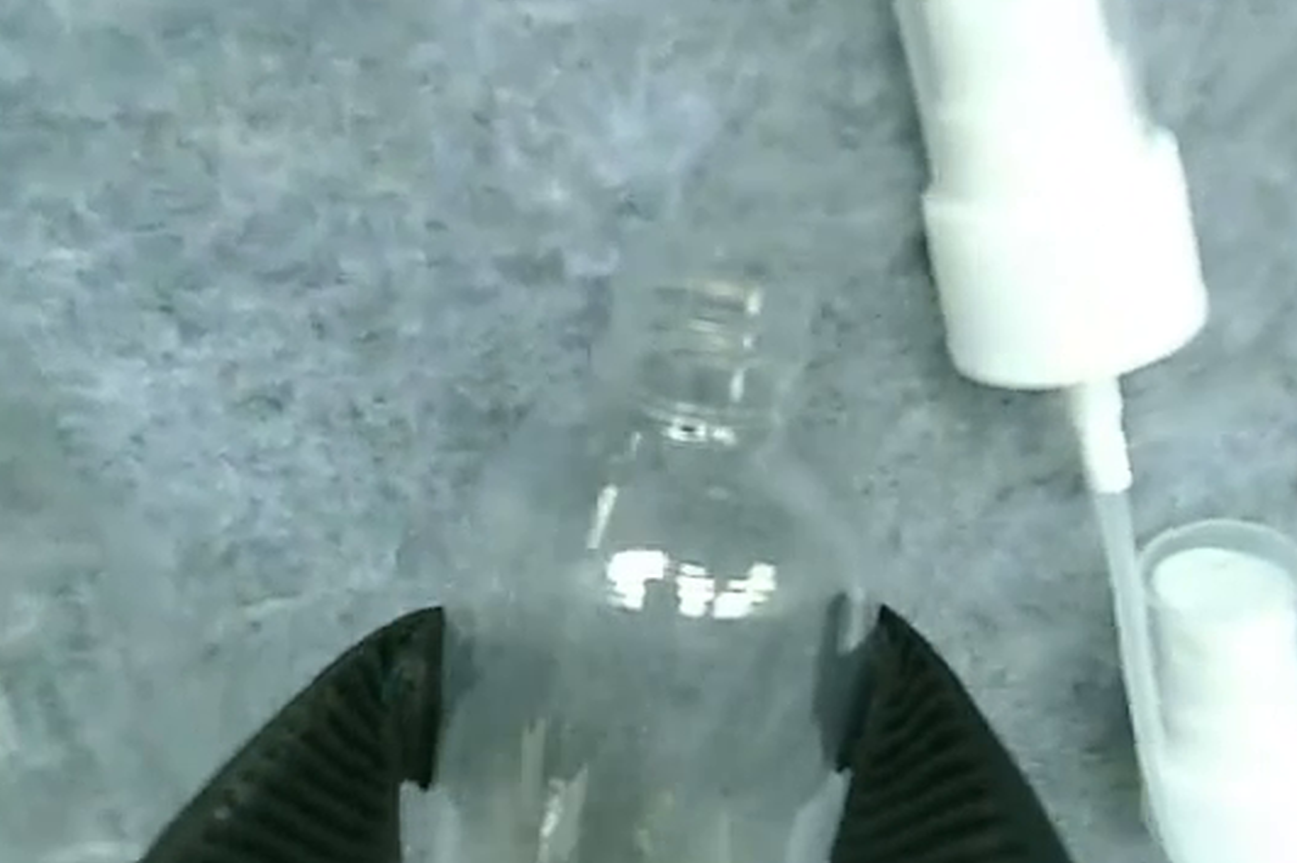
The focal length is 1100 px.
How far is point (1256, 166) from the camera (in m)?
0.11
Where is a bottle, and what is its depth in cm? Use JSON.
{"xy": [657, 620], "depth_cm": 12.1}
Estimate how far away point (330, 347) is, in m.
0.12
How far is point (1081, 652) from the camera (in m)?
0.14
